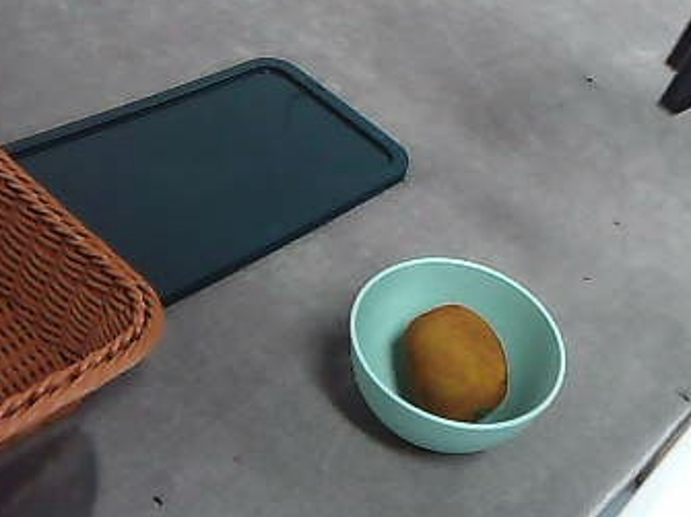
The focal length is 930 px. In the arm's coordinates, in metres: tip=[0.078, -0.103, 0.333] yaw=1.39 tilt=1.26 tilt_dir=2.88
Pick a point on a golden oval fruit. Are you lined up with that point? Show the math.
Golden oval fruit: pixel (452, 361)
Spot straight below the gripper: below the image
Gap right in the image: about 0.063 m
Gap up in the image: about 0.272 m
Image right, in the arm's axes = (cos(yaw), sin(yaw)) = (cos(1.39), sin(1.39)) = (0.180, 0.984)
Image up, in the arm's axes = (-sin(yaw), cos(yaw)) = (-0.984, 0.180)
Move = gap right * image right + gap up * image up = 0.063 * (0.180, 0.984) + 0.272 * (-0.984, 0.180) = (-0.256, 0.111) m
New position = tip + move = (0.078, -0.103) + (-0.256, 0.111) = (-0.178, 0.008) m
Distance to move = sqrt((-0.256)^2 + 0.111^2) = 0.279 m
Lined up (within 0.02 m)? 0.279 >= 0.02, so no
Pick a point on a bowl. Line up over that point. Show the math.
Bowl: pixel (456, 431)
Spot straight below the gripper: below the image
Gap right in the image: about 0.065 m
Gap up in the image: about 0.225 m
Image right, in the arm's axes = (cos(yaw), sin(yaw)) = (cos(1.39), sin(1.39)) = (0.180, 0.984)
Image up, in the arm's axes = (-sin(yaw), cos(yaw)) = (-0.984, 0.180)
Move = gap right * image right + gap up * image up = 0.065 * (0.180, 0.984) + 0.225 * (-0.984, 0.180) = (-0.210, 0.104) m
New position = tip + move = (0.078, -0.103) + (-0.210, 0.104) = (-0.132, 0.001) m
Distance to move = sqrt((-0.210)^2 + 0.104^2) = 0.234 m
Lined up before moving (within 0.02 m)? 0.234 >= 0.02, so no
